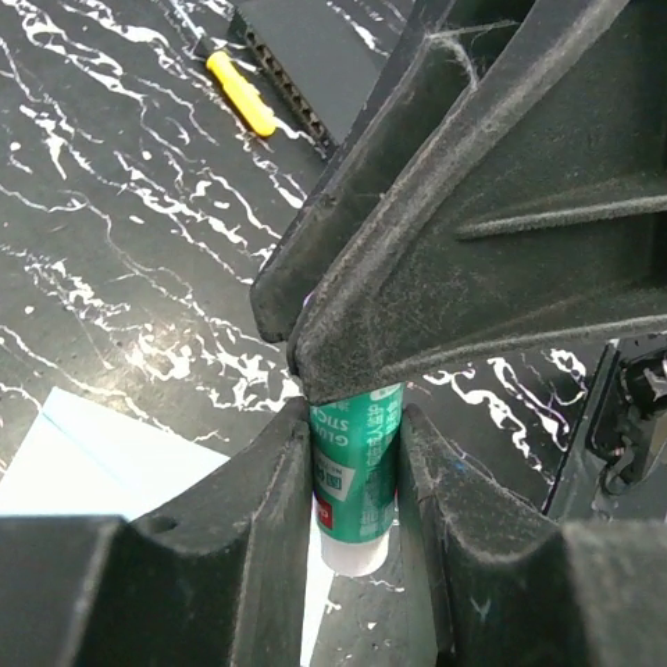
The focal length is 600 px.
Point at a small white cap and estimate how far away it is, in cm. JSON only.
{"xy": [352, 559], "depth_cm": 13.7}
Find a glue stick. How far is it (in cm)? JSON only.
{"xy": [356, 423], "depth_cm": 11.7}
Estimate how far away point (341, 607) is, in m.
0.416
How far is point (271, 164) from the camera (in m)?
0.522
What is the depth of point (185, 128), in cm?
49.5
